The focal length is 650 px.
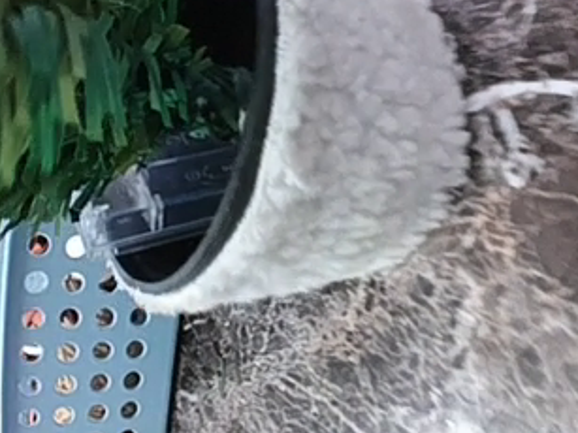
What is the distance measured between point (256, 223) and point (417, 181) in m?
0.043

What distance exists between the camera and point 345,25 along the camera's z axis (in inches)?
5.10

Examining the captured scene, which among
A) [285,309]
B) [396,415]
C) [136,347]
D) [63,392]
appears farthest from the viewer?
[136,347]

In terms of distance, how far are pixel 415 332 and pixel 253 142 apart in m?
0.081

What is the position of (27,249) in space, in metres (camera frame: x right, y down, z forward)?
(-0.097, 0.013, 0.227)

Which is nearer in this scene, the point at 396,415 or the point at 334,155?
the point at 334,155

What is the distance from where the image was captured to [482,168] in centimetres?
15.7

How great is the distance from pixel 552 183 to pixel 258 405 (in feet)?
0.465

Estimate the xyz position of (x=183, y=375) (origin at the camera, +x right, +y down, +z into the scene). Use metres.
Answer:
(-0.048, 0.072, 0.284)

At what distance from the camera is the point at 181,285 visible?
14.2 cm

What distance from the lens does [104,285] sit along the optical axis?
0.841 feet

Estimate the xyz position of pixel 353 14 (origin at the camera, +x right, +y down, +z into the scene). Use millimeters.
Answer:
(14, -43, 133)

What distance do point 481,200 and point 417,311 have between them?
0.037 m

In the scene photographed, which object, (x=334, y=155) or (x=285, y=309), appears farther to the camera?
(x=285, y=309)

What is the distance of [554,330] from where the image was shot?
137 mm

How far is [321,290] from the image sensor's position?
0.208 m

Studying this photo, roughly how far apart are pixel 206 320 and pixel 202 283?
13.5cm

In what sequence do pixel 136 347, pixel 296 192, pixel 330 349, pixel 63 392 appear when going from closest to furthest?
pixel 296 192 → pixel 330 349 → pixel 63 392 → pixel 136 347

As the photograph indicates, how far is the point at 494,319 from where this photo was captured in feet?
0.497

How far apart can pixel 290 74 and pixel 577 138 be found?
0.067 meters

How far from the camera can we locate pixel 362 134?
0.132m

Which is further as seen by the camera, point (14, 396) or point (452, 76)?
point (14, 396)

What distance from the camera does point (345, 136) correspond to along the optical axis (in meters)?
0.129
